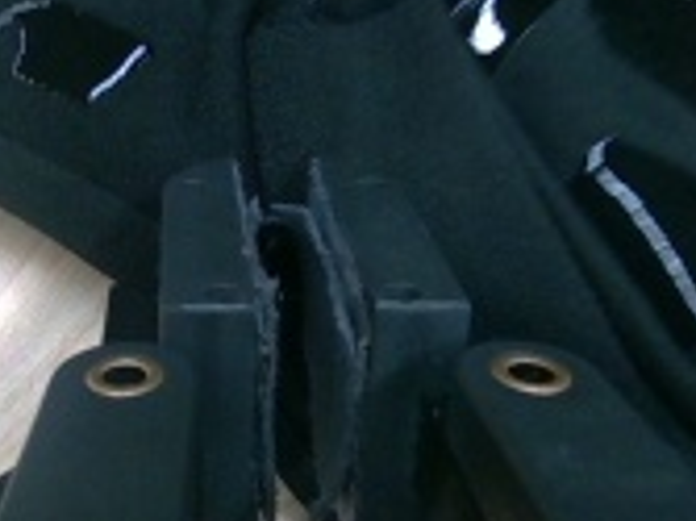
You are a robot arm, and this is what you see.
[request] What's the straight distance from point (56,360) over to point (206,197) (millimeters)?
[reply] distance from point (56,360) to point (206,197) is roughly 33 millimeters
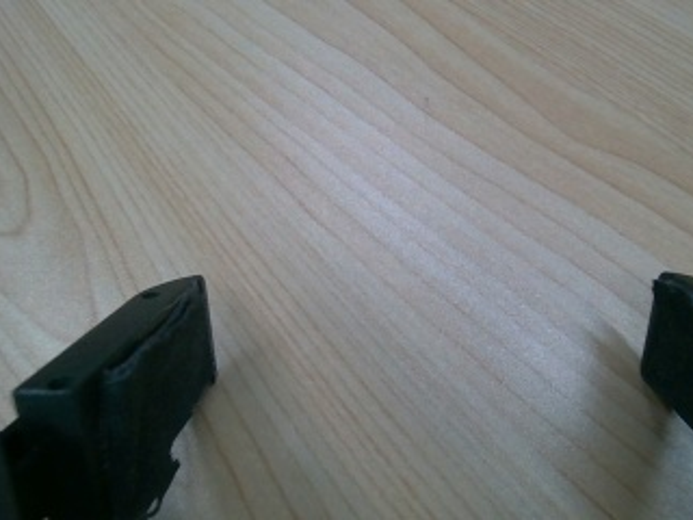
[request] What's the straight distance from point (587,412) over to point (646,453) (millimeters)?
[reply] distance from point (587,412) to point (646,453) is roughly 13 millimeters
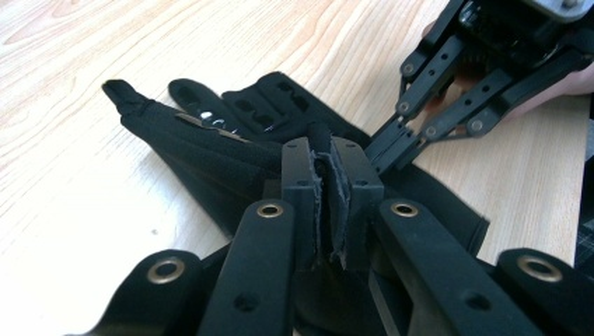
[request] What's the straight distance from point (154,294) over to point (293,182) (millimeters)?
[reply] distance from point (154,294) to point (293,182) is roughly 44 millimeters
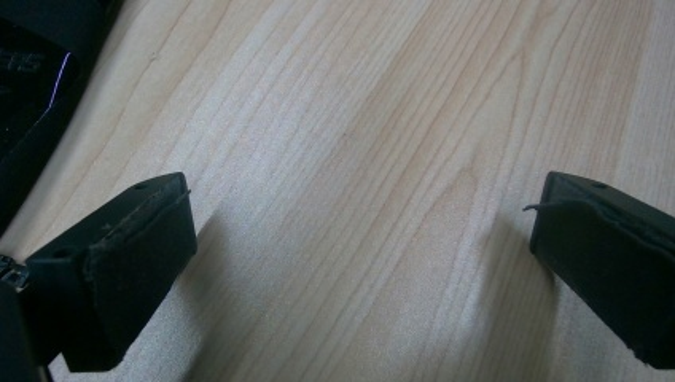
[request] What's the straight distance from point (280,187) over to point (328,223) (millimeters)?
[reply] distance from point (280,187) to point (328,223) is roughly 19 millimeters
